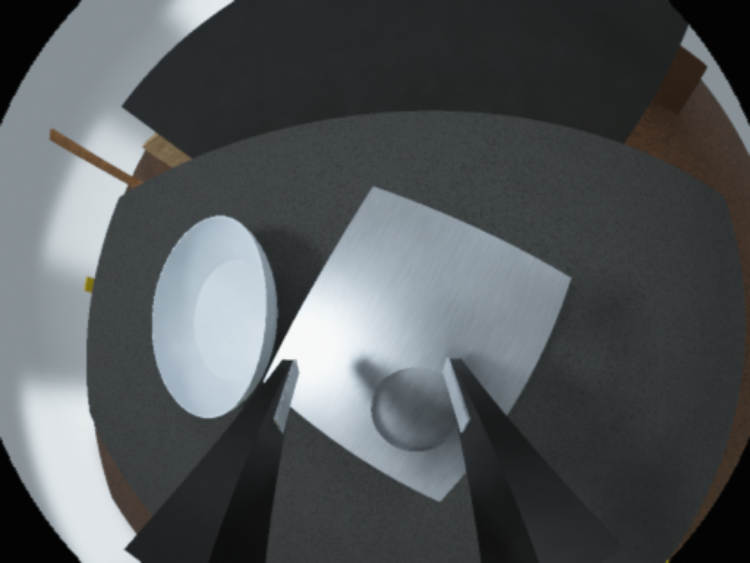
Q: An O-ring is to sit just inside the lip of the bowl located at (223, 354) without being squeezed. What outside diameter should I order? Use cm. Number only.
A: 17
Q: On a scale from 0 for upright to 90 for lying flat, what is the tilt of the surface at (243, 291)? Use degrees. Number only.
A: 90
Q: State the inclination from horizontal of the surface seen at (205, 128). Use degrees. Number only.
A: 90
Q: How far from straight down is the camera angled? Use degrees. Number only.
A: 20
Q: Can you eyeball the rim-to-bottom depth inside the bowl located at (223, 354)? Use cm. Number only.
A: 4
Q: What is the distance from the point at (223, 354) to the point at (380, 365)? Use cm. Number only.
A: 17
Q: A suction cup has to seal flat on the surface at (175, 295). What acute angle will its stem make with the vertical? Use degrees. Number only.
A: 58
